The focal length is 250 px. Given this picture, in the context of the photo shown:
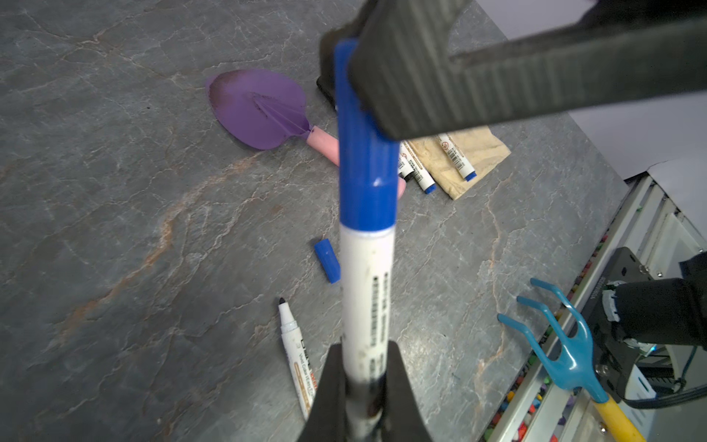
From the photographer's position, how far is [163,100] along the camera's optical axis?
0.219 metres

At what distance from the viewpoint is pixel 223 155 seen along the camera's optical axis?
22.0 centimetres

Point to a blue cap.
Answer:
(363, 172)

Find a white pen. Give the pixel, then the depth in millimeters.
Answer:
(367, 291), 61 millimeters

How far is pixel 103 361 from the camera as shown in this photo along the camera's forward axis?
6.03 inches

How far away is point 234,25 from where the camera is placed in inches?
10.70

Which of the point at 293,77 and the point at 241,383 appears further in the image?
the point at 293,77

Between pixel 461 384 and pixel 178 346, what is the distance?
224 mm

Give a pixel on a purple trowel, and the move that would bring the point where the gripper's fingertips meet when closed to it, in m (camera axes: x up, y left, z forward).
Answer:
(260,107), offset (0.141, 0.085, 0.125)

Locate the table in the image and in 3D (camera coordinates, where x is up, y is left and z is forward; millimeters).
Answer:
(115, 192), at (18, 181, 185)

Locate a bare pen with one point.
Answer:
(295, 345)

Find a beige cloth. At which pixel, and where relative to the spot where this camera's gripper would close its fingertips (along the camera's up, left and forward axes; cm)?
(490, 151), offset (13.0, -17.2, 22.8)

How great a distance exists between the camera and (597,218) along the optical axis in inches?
14.28

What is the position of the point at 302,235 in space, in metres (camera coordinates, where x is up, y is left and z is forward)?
(-0.015, 0.048, 0.218)

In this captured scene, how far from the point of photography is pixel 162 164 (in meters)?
0.201

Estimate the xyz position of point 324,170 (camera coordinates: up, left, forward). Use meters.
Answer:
(0.043, 0.033, 0.246)

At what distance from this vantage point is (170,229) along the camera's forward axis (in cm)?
18.8

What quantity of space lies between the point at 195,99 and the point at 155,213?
10.7 cm

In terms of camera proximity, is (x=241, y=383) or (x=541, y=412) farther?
(x=541, y=412)

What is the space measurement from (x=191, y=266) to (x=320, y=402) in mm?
164

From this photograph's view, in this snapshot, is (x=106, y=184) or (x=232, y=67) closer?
(x=106, y=184)

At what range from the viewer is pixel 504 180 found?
324mm

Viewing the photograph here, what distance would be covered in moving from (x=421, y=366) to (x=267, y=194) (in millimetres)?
192
